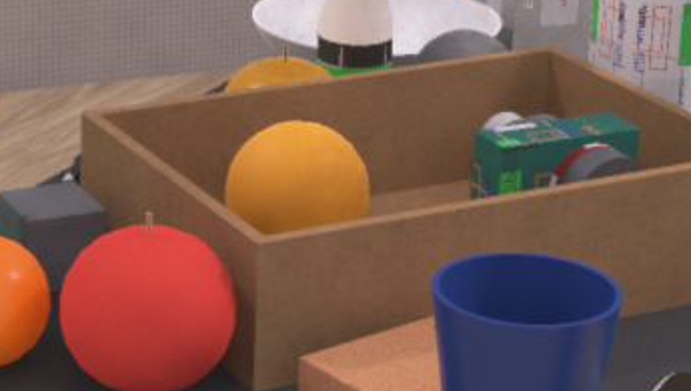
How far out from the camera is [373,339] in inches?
44.91

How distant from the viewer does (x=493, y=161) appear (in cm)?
123.9

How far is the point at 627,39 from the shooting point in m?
1.38

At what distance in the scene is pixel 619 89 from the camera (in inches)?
53.05

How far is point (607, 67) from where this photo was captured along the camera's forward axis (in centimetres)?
139.1

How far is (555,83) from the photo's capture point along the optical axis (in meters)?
1.40

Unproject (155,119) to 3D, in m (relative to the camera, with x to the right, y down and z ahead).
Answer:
(-0.101, -0.040, 1.284)

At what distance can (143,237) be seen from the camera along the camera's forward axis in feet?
3.63

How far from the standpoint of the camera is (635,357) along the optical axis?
46.83 inches

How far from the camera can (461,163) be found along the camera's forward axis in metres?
1.40

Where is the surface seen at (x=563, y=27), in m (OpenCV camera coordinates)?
(0.144, -0.111, 1.605)

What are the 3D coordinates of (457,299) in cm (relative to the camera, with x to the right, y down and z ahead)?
(4.9, 4.5, 106.1)
